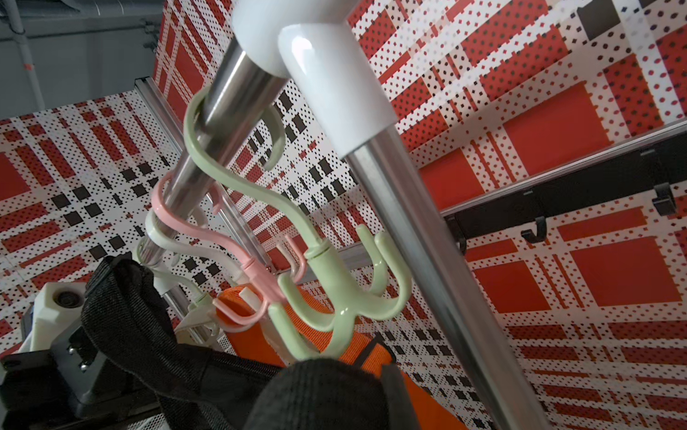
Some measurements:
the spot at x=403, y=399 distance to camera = 0.08 metres
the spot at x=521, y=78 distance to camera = 0.25 metres
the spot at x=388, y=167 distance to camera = 0.10 metres
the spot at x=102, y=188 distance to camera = 0.63 metres
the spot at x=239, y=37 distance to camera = 0.10 metres
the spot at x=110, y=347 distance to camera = 0.22 metres
